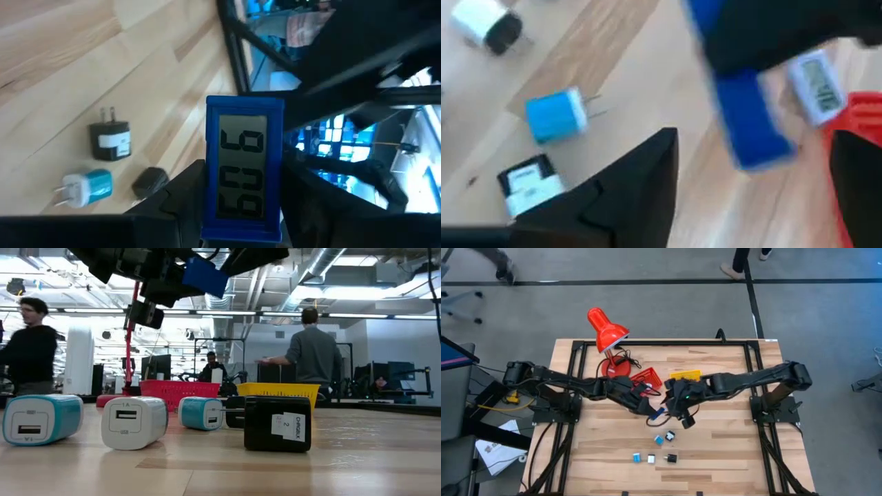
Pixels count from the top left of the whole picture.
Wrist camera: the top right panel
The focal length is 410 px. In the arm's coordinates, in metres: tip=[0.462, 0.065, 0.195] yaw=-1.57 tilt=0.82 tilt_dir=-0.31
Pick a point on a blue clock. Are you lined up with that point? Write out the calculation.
Blue clock: pixel (730, 94)
Where the gripper would land if lowered vertically: (757, 145)
Gap right in the image: about -0.008 m
Gap up in the image: about 0.014 m
Image right, in the arm's axes = (cos(yaw), sin(yaw)) = (cos(-1.57), sin(-1.57)) = (0.001, -1.000)
Image up, in the arm's axes = (-sin(yaw), cos(yaw)) = (1.000, 0.001)
Move = gap right * image right + gap up * image up = -0.008 * (0.001, -1.000) + 0.014 * (1.000, 0.001) = (0.014, 0.008) m
Target = tip + move = (0.462, 0.065) + (0.014, 0.008) = (0.476, 0.073) m
Length of the move = sqrt(0.014^2 + 0.008^2) = 0.016 m
Lined up (within 0.02 m)? 0.016 < 0.02, so yes
